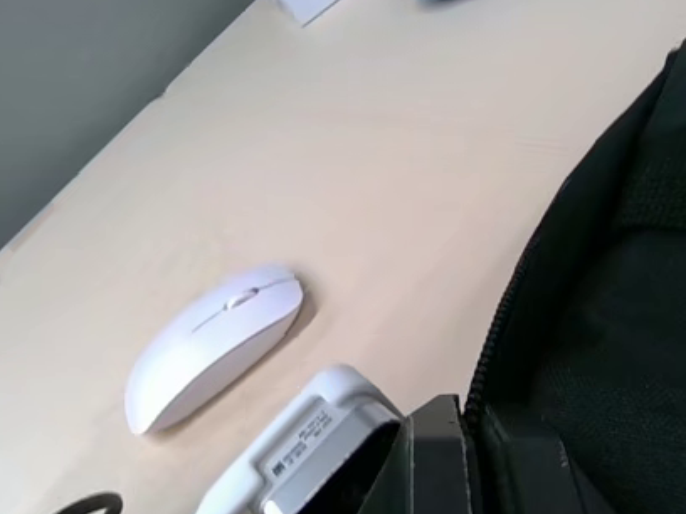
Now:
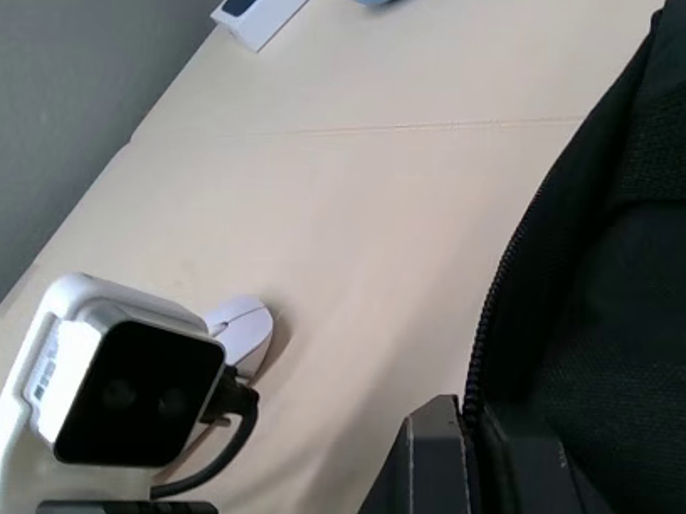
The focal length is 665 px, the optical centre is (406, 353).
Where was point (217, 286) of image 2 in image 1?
[245, 251]
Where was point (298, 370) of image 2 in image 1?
[322, 343]
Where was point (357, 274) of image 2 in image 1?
[390, 259]
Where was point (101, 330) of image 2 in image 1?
moved
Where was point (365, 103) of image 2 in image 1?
[412, 93]
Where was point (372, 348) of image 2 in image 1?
[399, 332]
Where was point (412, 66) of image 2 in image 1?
[464, 64]
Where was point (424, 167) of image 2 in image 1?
[467, 164]
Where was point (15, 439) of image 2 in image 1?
moved
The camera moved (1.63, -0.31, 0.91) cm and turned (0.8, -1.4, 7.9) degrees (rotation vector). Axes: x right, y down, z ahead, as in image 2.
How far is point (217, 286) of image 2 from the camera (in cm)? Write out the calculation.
Same point in image 1: (245, 251)
Lens distortion: small
Corrected for the turn = (245, 251) rotated by (-0.8, 1.4, -7.9) degrees = (251, 283)
Disparity in x = 251 - 217 = 34 px
Pixels from centre = 251 - 406 = -155 px
Depth = (focal length * move right - pixels from centre * move ahead) / disparity = (665 * 1.63 - (-155) * 0.91) / 34 = (1083.95 - (-141.05)) / 34 = 1225 / 34 = 36.0 cm
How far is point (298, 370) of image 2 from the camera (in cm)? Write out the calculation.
Same point in image 1: (322, 343)
Lens distortion: small
Corrected for the turn = (322, 343) rotated by (-0.8, 1.4, -7.9) degrees = (338, 363)
Disparity in x = 338 - 298 = 40 px
Pixels from centre = 338 - 406 = -68 px
Depth = (focal length * move right - pixels from centre * move ahead) / disparity = (665 * 1.63 - (-68) * 0.91) / 40 = (1083.95 - (-61.88)) / 40 = 1145.83 / 40 = 28.6 cm
